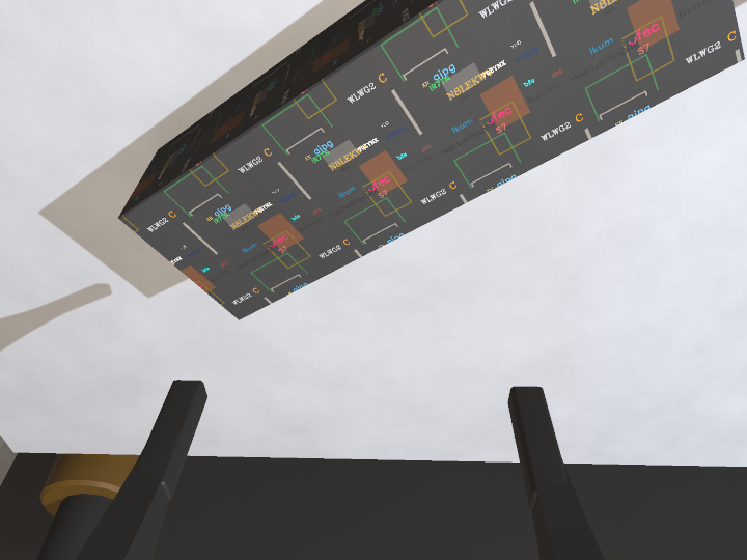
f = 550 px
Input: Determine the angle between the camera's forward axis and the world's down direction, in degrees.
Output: ~42°.
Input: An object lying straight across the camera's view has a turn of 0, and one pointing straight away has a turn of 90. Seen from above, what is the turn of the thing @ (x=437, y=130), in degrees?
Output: ~33°.
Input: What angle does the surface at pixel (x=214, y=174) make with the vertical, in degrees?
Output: ~90°.
